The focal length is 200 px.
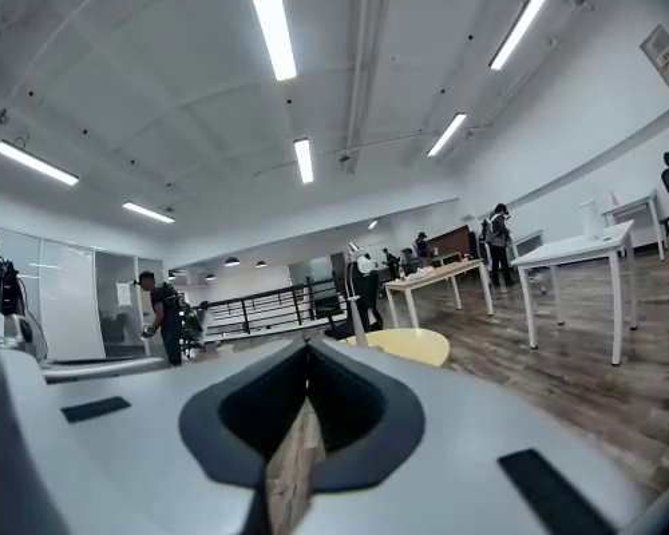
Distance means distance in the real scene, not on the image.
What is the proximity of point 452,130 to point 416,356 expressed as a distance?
3.690m

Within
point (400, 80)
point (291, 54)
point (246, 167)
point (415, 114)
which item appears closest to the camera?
point (291, 54)

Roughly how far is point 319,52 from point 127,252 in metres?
5.368

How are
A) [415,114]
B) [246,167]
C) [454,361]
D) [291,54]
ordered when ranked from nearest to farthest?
[291,54], [454,361], [415,114], [246,167]

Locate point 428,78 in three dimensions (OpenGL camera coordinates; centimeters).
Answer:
(158.4, 283.1, -223.2)

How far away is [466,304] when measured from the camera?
3263 mm

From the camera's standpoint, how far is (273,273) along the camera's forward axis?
18.149ft

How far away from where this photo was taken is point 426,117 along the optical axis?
3.150m

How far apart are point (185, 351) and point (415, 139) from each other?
6.881m

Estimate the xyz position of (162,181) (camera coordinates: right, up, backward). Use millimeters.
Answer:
(-3714, 1807, -3188)

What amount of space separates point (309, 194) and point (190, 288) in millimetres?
4517

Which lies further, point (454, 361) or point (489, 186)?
point (489, 186)

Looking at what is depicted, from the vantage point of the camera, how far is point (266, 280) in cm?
555.0

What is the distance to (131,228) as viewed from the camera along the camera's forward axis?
3338 millimetres

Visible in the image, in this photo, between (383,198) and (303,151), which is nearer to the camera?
(303,151)

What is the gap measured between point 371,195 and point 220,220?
3.925 meters

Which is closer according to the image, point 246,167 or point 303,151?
point 303,151

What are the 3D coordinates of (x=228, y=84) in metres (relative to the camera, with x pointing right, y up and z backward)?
(-1.381, 2.459, -1.832)

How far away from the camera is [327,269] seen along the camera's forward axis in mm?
5812

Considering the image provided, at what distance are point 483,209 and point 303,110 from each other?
14.984 feet

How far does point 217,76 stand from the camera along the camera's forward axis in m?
1.653

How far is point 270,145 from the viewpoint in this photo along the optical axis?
10.912ft

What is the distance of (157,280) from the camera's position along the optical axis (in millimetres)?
4069
